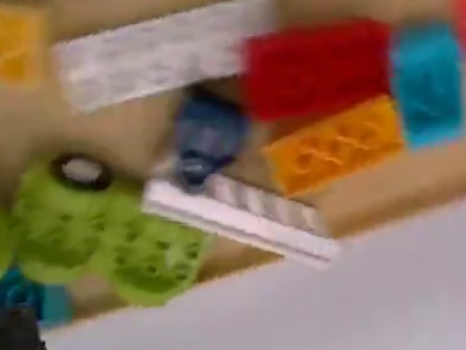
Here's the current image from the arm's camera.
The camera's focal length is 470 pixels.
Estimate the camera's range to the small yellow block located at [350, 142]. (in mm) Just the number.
228
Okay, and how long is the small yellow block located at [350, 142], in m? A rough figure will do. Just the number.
0.07
